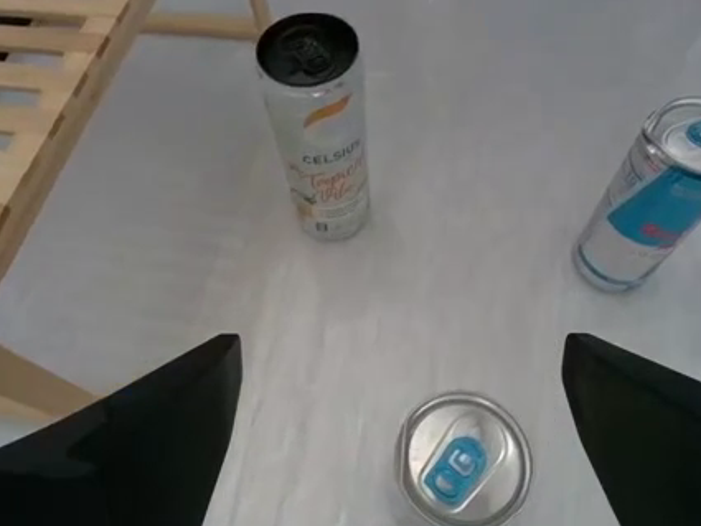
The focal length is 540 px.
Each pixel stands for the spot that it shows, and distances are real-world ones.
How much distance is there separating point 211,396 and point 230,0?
0.543 m

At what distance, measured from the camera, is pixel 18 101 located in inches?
10.00

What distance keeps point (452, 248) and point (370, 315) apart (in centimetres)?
8.0

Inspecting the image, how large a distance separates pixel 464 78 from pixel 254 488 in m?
0.371

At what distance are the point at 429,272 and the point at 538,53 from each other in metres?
0.247

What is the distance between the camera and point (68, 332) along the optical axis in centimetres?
37.7

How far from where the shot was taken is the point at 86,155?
453 millimetres

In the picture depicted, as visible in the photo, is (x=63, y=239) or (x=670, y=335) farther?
(x=63, y=239)

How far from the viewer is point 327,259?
0.394 meters

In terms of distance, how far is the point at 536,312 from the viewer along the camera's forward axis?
14.44 inches

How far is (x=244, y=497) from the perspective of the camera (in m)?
0.321

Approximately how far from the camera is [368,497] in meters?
0.318

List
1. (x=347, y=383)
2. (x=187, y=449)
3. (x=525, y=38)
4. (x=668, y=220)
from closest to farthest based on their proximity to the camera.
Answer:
(x=187, y=449), (x=668, y=220), (x=347, y=383), (x=525, y=38)

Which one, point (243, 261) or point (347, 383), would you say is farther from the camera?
point (243, 261)

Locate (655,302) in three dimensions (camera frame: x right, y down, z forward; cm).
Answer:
(21.0, 2.7, 36.6)

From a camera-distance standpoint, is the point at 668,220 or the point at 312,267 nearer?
the point at 668,220

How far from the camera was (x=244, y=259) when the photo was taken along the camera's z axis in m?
0.397

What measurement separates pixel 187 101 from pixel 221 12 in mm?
120

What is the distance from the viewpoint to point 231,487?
1.063 ft

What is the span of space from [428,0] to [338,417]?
1.344 ft

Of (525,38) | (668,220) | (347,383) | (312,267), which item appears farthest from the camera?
(525,38)

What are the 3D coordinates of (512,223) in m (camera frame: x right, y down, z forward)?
(0.121, -0.030, 0.400)

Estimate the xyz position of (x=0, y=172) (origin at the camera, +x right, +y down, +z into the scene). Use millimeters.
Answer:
(-153, -40, 231)
